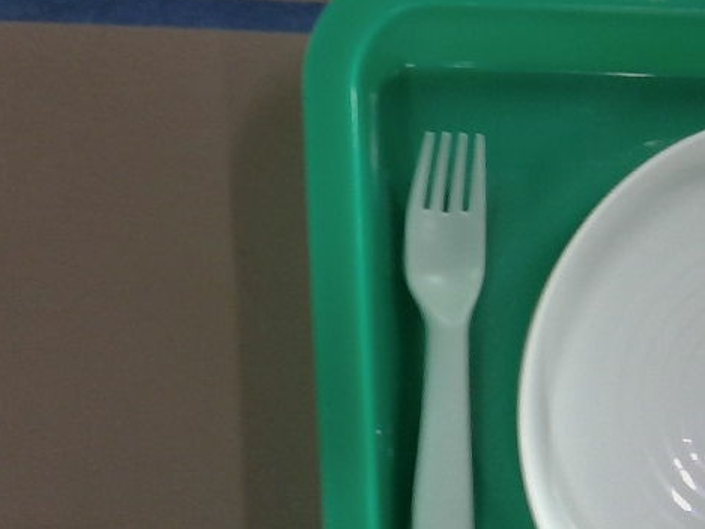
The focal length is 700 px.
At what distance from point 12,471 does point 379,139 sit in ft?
0.485

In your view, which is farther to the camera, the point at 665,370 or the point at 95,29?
the point at 665,370

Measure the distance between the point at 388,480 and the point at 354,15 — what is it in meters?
0.137

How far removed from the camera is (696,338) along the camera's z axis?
0.226m

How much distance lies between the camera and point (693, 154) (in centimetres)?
21.5

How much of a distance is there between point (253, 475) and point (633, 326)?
0.128 m

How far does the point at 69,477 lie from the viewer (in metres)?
0.211

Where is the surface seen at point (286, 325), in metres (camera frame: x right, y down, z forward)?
(-0.021, 0.019, 0.217)

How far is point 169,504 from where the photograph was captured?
8.48 inches

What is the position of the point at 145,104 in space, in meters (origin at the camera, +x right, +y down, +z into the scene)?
(-0.062, -0.048, 0.207)

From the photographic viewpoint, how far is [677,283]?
22.4 cm

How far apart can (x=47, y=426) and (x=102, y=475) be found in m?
0.022

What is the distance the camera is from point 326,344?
0.183 metres

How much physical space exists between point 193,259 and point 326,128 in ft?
0.203

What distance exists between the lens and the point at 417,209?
213 mm

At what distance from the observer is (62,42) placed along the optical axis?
0.203 meters

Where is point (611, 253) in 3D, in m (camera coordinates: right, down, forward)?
(0.080, -0.004, 0.218)

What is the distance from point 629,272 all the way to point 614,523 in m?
0.079

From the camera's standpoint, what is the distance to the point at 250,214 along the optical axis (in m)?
0.214
